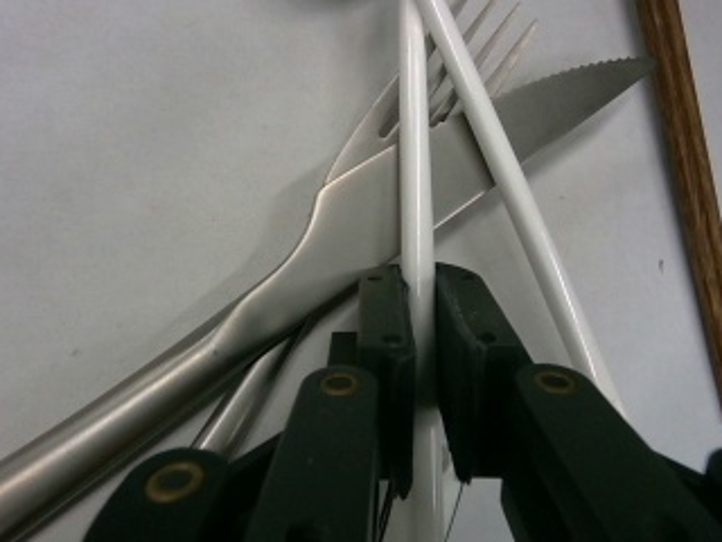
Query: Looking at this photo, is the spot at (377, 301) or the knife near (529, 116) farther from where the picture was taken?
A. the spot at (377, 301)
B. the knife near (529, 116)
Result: B
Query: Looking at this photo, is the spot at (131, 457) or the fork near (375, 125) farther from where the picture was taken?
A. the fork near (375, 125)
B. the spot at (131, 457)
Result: A
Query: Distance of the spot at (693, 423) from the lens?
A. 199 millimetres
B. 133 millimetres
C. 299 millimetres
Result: B
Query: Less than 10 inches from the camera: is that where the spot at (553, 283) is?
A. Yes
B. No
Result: A
